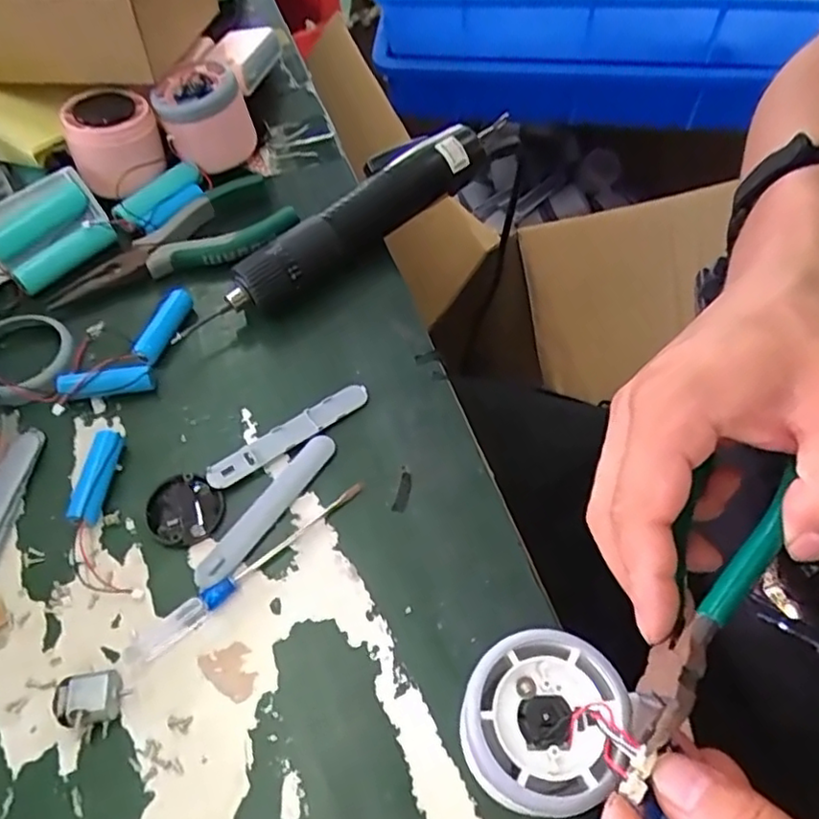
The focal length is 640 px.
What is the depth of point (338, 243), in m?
0.390
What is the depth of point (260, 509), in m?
0.315
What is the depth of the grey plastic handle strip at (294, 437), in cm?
34.1
